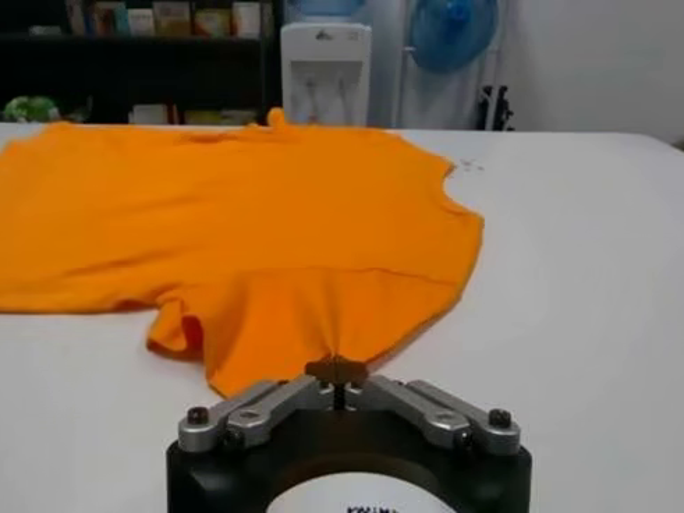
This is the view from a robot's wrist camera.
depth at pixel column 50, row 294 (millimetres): 284
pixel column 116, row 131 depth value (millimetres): 632
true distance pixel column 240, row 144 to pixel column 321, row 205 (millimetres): 224
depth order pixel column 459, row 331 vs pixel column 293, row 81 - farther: pixel column 293, row 81
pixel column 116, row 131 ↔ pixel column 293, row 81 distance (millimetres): 1003
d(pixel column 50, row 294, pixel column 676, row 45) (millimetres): 2220
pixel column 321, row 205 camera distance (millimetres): 423
